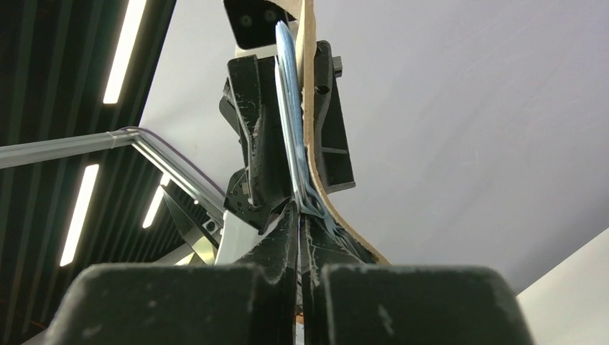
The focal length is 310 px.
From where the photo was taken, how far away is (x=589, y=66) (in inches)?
18.13

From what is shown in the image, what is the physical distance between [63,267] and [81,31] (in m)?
2.392

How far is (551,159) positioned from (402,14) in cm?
34.8

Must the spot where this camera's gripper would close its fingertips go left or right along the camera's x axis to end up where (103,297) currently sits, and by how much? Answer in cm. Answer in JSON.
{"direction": "left", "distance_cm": 1.9}

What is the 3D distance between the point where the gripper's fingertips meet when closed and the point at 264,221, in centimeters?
18.6

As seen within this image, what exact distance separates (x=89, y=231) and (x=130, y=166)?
78.5cm

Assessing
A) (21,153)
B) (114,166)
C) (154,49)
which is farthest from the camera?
(114,166)

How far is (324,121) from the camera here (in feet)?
0.690

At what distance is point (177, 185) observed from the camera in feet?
2.665

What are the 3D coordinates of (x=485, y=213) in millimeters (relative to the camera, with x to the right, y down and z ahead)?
(338, 73, 573)

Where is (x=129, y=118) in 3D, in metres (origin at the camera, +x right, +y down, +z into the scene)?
(-1.380, -0.435, 2.458)

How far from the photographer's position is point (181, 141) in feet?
2.704

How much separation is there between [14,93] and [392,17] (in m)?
2.067

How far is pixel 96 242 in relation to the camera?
3184 millimetres

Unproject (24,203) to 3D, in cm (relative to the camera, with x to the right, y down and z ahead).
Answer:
(-202.6, 21.9, 224.1)

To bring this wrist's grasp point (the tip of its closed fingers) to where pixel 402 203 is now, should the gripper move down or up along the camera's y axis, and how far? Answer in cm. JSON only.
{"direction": "down", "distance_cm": 4.3}

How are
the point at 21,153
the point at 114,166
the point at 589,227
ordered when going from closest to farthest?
the point at 589,227
the point at 21,153
the point at 114,166

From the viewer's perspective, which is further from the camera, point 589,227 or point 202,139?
point 202,139

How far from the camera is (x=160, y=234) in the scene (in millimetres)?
4202

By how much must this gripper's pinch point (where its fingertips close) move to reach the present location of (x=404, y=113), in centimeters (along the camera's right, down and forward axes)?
(19.2, -12.9, 43.2)

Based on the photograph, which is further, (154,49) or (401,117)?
(154,49)

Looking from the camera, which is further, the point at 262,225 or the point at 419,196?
the point at 419,196

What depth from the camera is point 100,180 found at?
2695 mm

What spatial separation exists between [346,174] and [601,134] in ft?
1.675

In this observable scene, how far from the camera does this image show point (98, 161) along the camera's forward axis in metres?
2.490

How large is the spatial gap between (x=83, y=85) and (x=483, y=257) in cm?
232.7

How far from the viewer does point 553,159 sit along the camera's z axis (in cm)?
50.9
